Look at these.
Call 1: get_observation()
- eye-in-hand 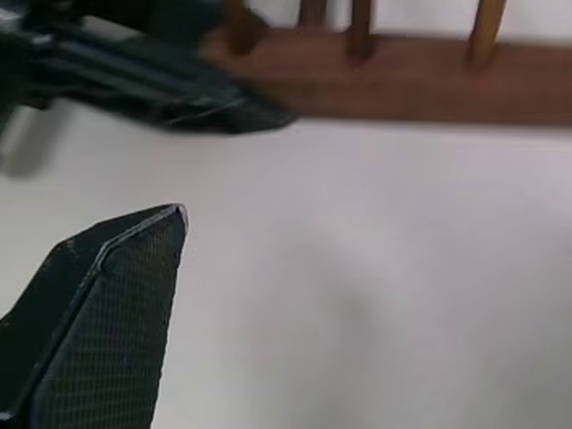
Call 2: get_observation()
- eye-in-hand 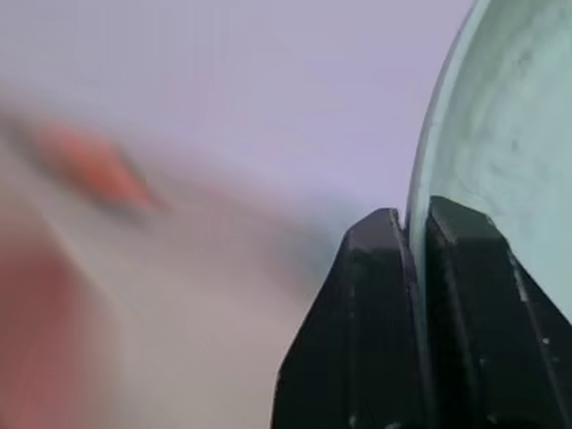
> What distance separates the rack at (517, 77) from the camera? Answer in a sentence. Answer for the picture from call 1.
It's about 0.19 m away.
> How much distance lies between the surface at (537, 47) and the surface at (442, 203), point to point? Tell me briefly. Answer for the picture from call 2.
Somewhere around 0.05 m.
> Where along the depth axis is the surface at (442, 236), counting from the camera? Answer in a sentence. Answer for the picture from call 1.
That's 0.18 m.
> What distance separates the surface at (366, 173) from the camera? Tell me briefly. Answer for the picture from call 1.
Looks like 0.20 m.
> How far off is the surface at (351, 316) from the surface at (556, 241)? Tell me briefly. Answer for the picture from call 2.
About 0.06 m apart.
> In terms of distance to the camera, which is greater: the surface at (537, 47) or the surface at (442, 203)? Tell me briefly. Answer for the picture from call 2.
The surface at (537, 47), I'd say.
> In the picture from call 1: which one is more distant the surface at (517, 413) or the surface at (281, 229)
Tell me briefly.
The surface at (281, 229), I'd say.
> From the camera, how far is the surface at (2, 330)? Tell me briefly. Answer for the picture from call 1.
0.07 m or so.
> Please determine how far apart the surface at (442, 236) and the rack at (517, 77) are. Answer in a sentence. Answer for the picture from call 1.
I get 0.06 m.
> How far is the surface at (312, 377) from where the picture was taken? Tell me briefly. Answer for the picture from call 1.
0.16 m or so.
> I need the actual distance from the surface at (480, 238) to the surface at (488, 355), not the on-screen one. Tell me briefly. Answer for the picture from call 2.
Close to 0.02 m.
